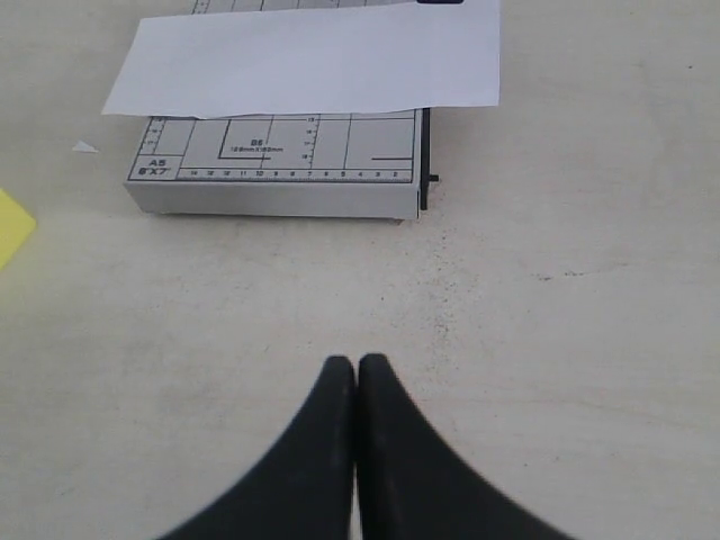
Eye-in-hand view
Where in the image can you see a white paper? <314, 55>
Please tell me the depth of the board at <271, 197> as seen from the camera. Approximately 33 cm.
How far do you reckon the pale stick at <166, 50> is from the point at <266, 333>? Can't see any pale stick.
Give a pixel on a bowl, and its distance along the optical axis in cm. No bowl in this image.
